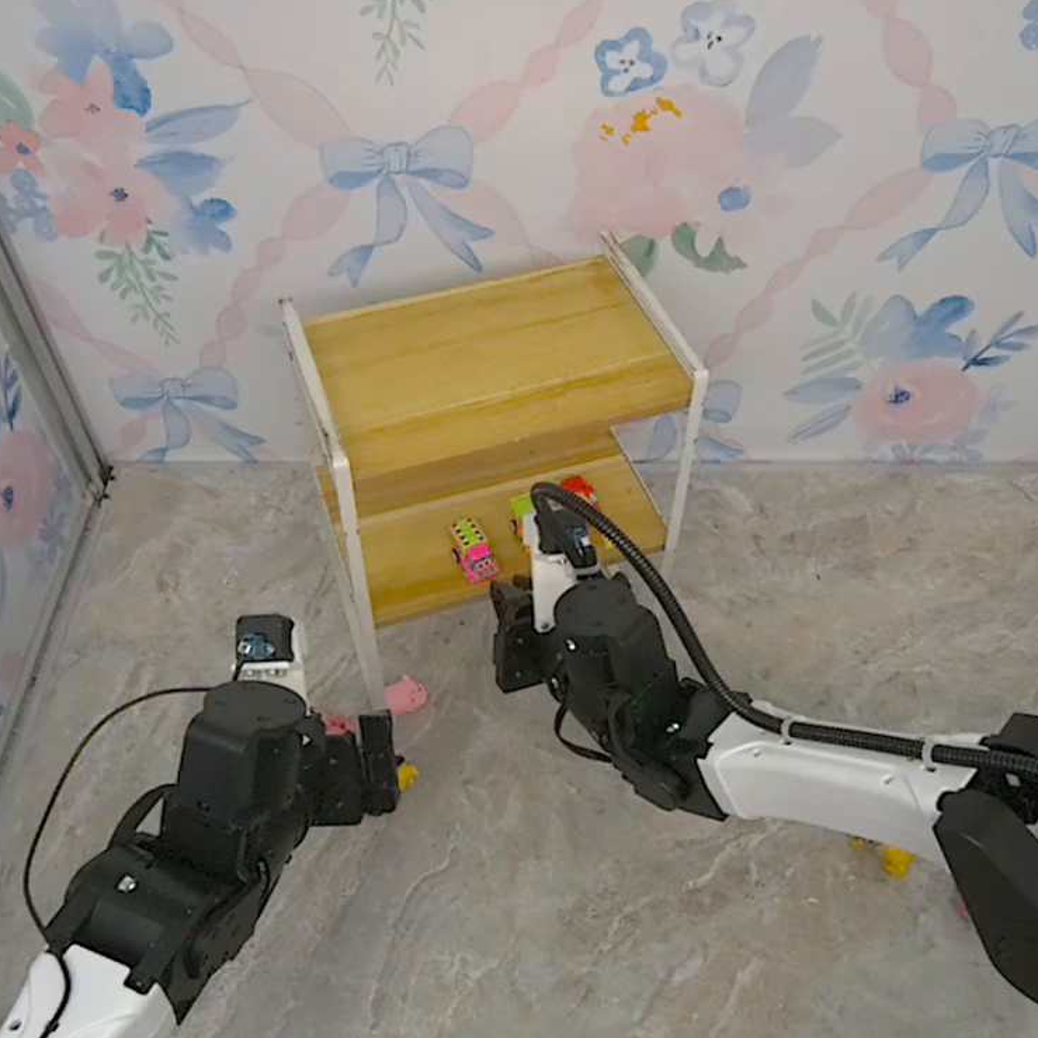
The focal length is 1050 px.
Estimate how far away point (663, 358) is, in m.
0.85
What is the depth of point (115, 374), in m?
1.17
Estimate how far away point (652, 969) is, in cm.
87.4
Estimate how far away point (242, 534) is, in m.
1.18
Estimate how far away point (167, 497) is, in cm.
122.0
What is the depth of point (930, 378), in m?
1.18
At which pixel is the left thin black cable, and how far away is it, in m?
(66, 976), 0.497 m
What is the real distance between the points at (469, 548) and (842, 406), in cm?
53.6
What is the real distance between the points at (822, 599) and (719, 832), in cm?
30.2
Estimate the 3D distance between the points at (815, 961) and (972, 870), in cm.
41.2
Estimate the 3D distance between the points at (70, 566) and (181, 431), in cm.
20.0
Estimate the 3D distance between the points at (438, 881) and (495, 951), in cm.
8.0
